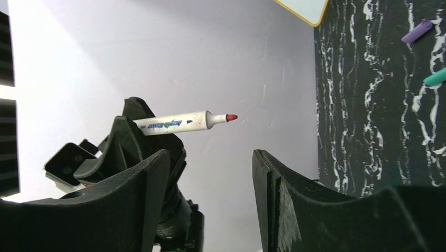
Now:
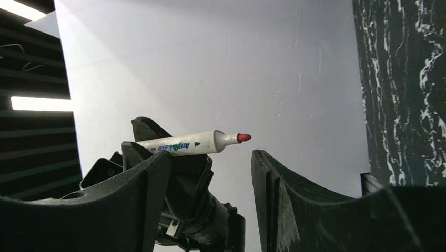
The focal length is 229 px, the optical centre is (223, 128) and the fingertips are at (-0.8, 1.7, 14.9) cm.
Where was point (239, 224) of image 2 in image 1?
[198, 220]
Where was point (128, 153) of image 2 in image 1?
[119, 127]
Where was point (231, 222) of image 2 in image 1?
[193, 218]
